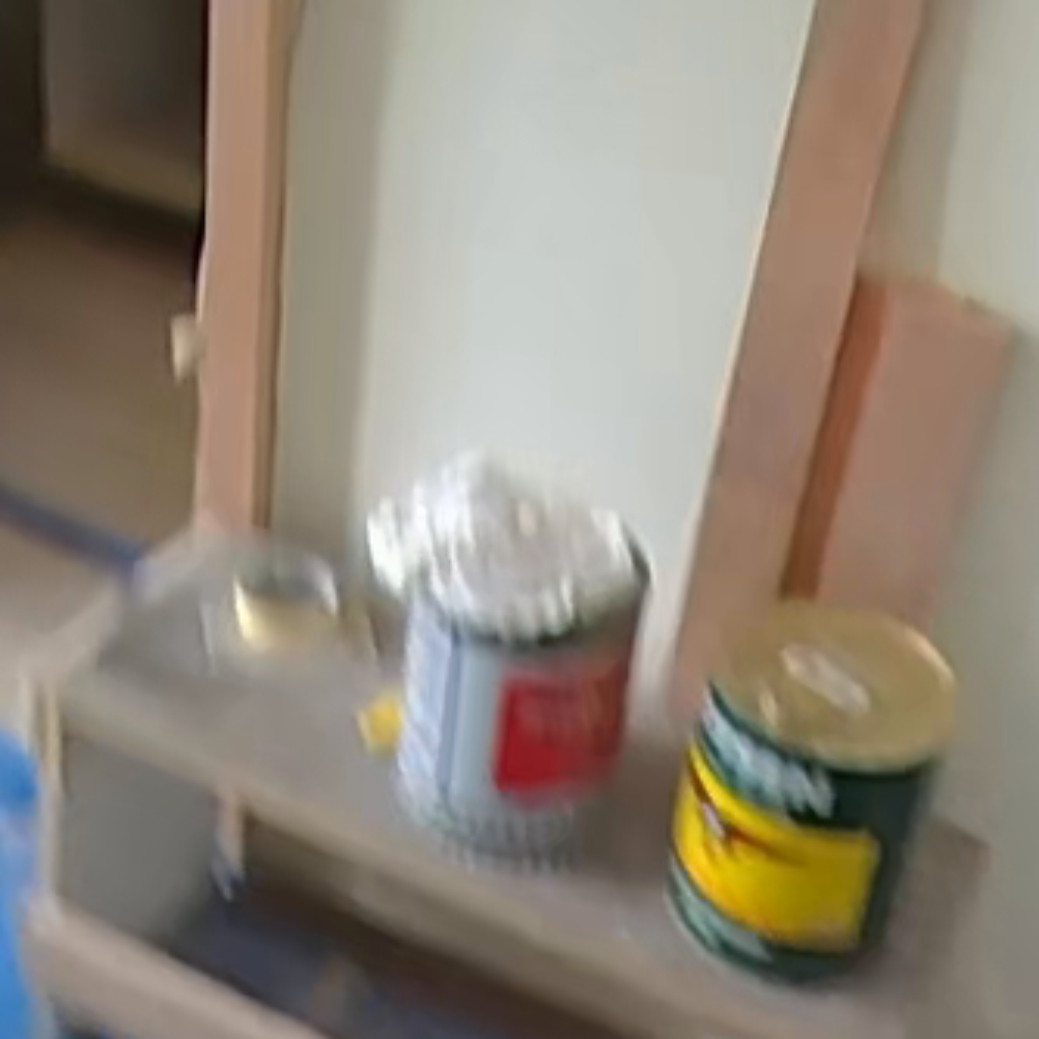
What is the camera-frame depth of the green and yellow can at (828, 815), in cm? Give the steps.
Edge pixels: (867, 609), (748, 971)
Physical span parallel to the image plane ≈ 25.7 cm
Span in the image = √((867 − 748)² + (971 − 609)²) = 381 px
Focal length ≈ 1830 px
Distance from the camera = focal length × physical span / span in the image = 1830 × 25.7 / 381 = 123.4 cm
